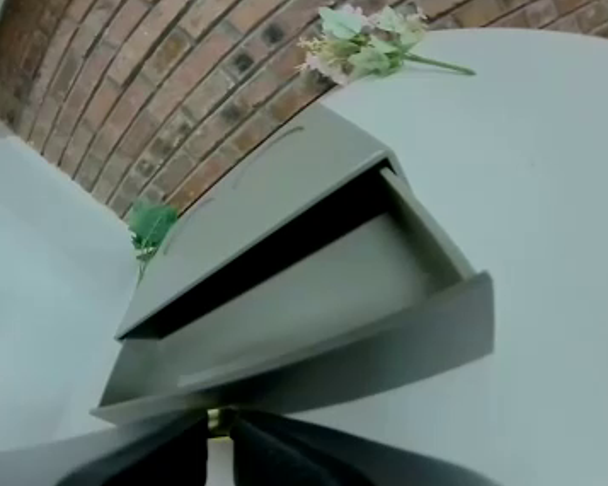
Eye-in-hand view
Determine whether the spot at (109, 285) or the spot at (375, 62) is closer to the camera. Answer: the spot at (375, 62)
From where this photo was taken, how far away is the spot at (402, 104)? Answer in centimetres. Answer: 26.4cm
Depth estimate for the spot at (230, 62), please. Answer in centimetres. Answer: 44.5cm
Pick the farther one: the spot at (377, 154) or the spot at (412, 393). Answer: the spot at (377, 154)
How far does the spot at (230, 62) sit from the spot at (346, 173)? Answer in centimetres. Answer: 47.1cm
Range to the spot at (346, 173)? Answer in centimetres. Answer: 13.1cm
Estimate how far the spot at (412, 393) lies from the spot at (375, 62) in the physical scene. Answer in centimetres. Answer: 40.3cm
